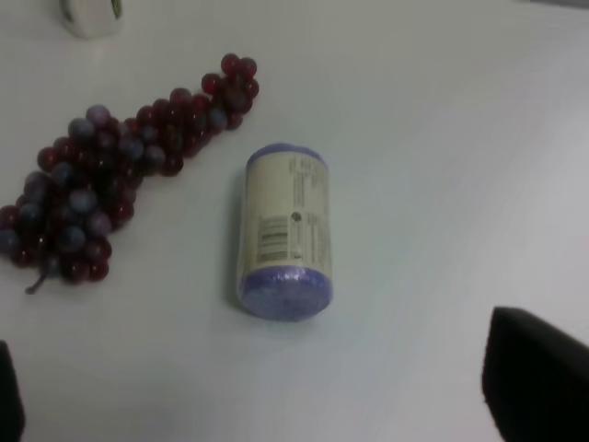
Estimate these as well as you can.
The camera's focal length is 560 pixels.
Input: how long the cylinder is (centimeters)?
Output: 12.4
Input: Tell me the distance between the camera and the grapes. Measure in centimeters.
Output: 39.8
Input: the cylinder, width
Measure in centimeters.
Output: 6.0
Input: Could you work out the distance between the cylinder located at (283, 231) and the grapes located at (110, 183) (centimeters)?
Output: 13.3
